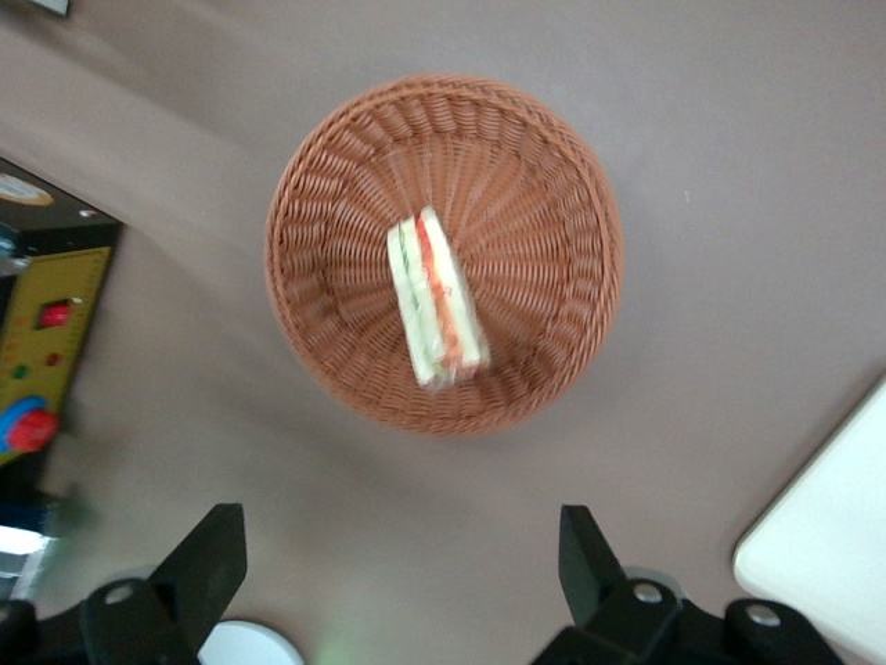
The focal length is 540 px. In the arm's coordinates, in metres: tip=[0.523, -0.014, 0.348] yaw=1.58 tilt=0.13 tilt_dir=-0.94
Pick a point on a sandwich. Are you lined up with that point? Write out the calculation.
Sandwich: pixel (436, 304)
Going straight down, the gripper lands at: (461, 335)
Offset right in the picture ≈ -0.020 m
Offset up in the picture ≈ 0.019 m
Picture right, in the arm's axes = (cos(yaw), sin(yaw)) = (cos(1.58), sin(1.58)) = (-0.009, 1.000)
Picture up, in the arm's axes = (-sin(yaw), cos(yaw)) = (-1.000, -0.009)
Move = offset right · picture right + offset up · picture up = -0.020 · (-0.009, 1.000) + 0.019 · (-1.000, -0.009) = (-0.019, -0.020) m
Target = tip + move = (0.523, -0.014) + (-0.019, -0.020) = (0.504, -0.034) m
Distance to move = √((-0.019)² + (-0.020)²) = 0.028 m
Lined up (within 0.02 m)? 0.028 ≥ 0.02, so no
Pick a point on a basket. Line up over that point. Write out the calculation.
Basket: pixel (554, 207)
Going straight down, the gripper lands at: (461, 335)
Offset right in the picture ≈ 0.072 m
Offset up in the picture ≈ 0.089 m
Picture right, in the arm's axes = (cos(yaw), sin(yaw)) = (cos(1.58), sin(1.58)) = (-0.009, 1.000)
Picture up, in the arm's axes = (-sin(yaw), cos(yaw)) = (-1.000, -0.009)
Move = offset right · picture right + offset up · picture up = 0.072 · (-0.009, 1.000) + 0.089 · (-1.000, -0.009) = (-0.090, 0.071) m
Target = tip + move = (0.523, -0.014) + (-0.090, 0.071) = (0.433, 0.057) m
Distance to move = √((-0.090)² + 0.071²) = 0.115 m
Already lined up (within 0.02 m)? 0.115 ≥ 0.02, so no
